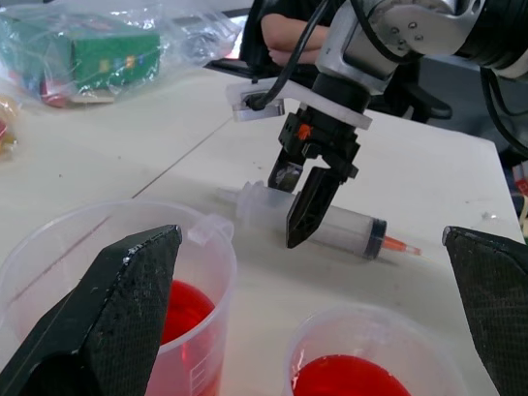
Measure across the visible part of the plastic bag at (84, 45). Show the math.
Physical size ~ 32.9 cm
Opposite edges: (1, 71), (210, 6)
Size in pixels = sqrt((210 - 1)**2 + (71 - 6)**2) = 219 px
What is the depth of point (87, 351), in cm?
5.7
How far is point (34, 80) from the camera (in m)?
0.47
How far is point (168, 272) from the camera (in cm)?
9.2
